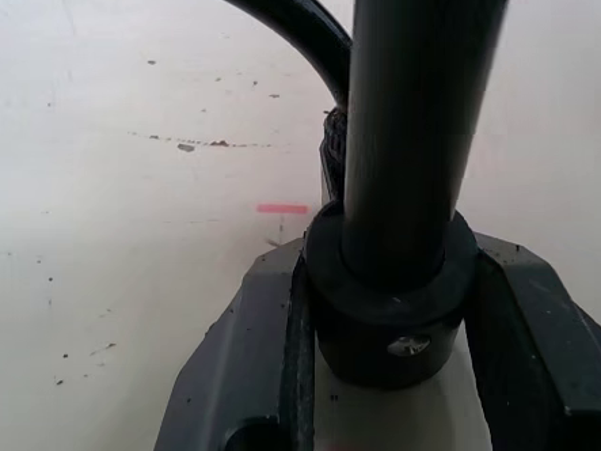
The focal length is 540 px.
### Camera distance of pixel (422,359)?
8.3 centimetres.

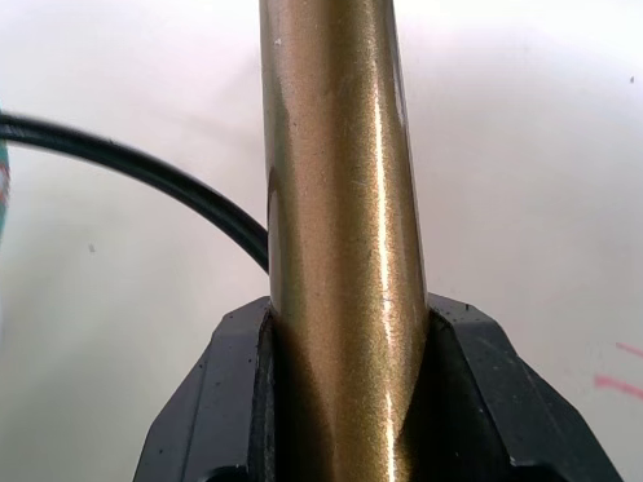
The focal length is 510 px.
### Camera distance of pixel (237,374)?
6.5 centimetres.

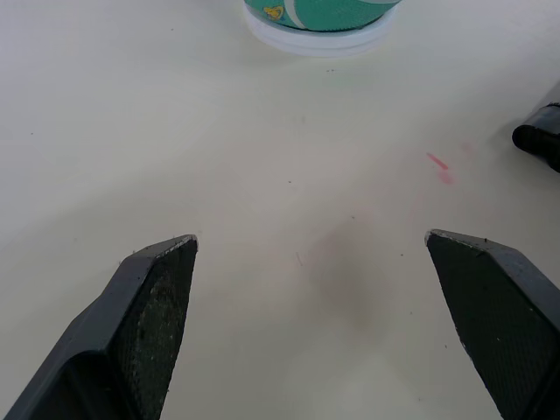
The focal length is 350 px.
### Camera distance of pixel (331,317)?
12.3 centimetres.

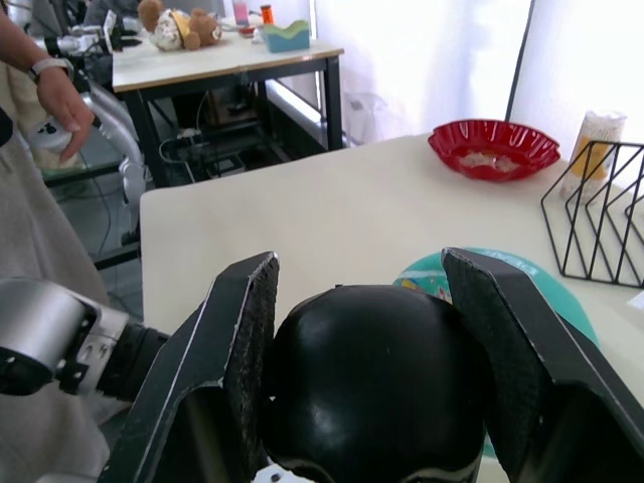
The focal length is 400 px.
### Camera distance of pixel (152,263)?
58.9 centimetres.

